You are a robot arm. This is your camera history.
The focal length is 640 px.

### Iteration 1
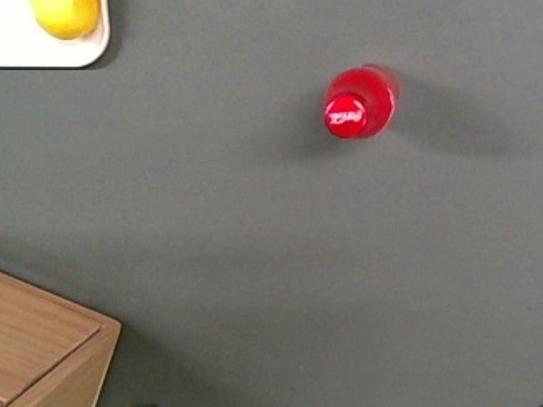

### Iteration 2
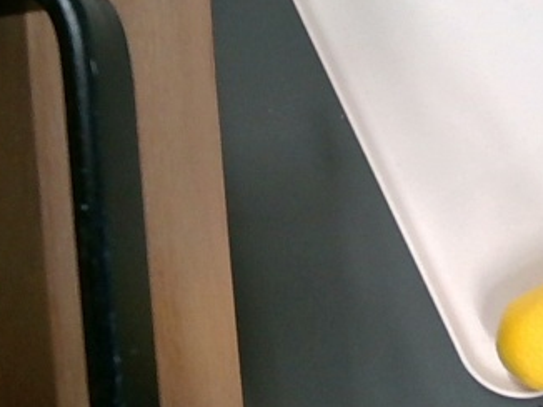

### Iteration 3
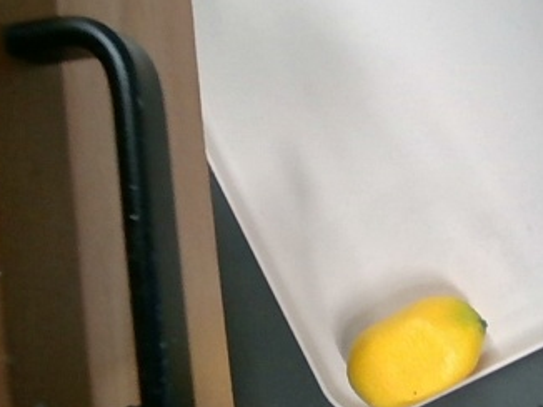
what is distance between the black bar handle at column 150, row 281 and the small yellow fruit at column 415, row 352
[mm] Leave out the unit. 237
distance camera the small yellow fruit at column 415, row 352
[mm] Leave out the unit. 343
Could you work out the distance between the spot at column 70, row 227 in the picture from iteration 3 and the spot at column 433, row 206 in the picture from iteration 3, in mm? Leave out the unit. 259
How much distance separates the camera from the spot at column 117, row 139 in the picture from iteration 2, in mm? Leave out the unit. 125
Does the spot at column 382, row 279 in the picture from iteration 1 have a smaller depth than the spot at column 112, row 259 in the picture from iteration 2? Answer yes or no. no
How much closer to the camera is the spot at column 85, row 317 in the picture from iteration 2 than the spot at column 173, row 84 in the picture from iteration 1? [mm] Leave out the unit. 499
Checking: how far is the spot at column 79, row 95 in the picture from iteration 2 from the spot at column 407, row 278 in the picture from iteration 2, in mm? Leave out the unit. 286
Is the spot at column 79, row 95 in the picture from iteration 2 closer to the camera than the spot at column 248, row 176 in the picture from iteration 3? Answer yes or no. yes
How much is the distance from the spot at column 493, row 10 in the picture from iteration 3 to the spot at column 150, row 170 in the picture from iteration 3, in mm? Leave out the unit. 295
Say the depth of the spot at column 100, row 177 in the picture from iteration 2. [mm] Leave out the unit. 119
